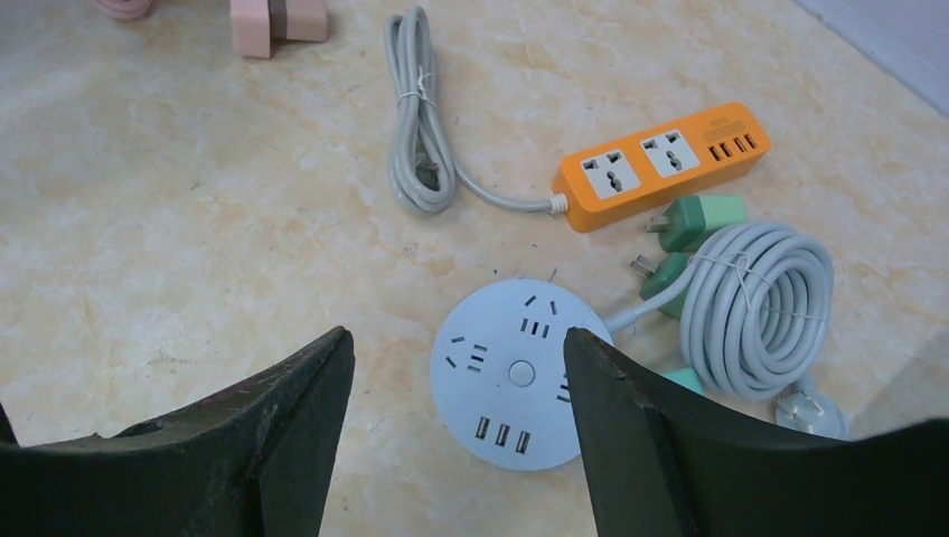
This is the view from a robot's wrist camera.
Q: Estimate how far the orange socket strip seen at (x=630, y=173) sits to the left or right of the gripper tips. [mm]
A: 114 mm right
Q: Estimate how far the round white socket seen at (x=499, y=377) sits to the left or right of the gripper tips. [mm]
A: 18 mm right
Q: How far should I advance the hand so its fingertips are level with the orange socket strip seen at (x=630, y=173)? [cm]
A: 19.1 cm
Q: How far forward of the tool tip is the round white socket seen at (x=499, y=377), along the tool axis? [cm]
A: 5.2 cm
